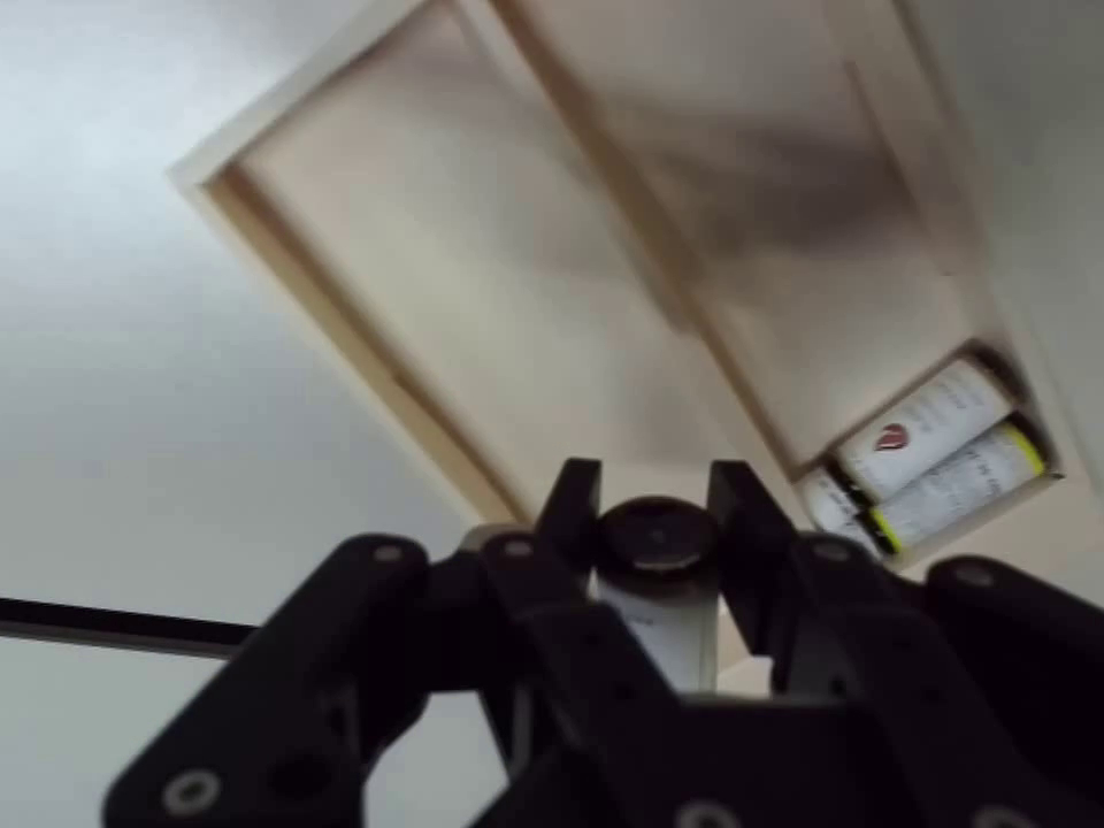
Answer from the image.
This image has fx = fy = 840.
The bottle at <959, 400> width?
26 mm
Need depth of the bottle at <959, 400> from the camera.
280 mm
